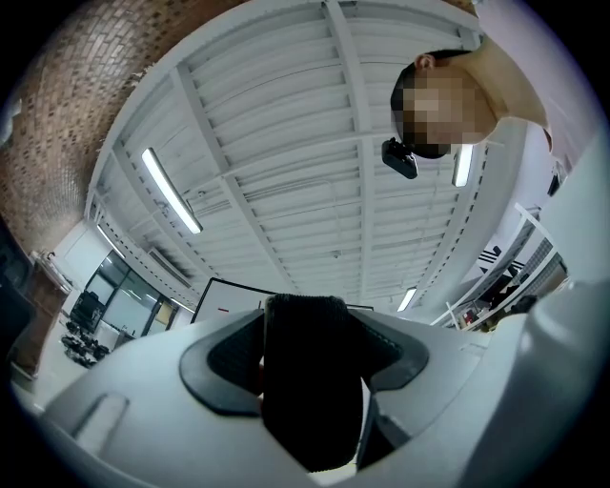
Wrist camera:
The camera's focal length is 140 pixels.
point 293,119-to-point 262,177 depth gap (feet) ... 1.5
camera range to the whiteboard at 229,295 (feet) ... 2.6
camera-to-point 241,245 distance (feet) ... 8.2
